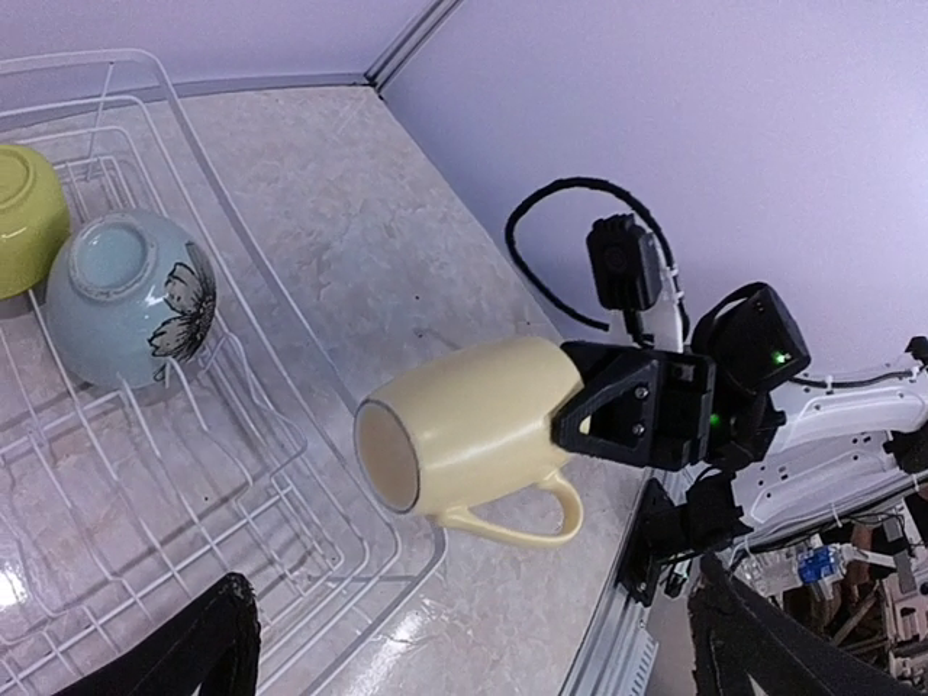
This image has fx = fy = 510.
[request] Tell me the width of the pale yellow mug located at (453, 435) in the real world.
[reply] approx. 9.4 cm
[request] Report the point-to-point distance between the flowered pale green bowl located at (131, 297) and the pale yellow mug located at (453, 435).
[reply] approx. 18.6 cm
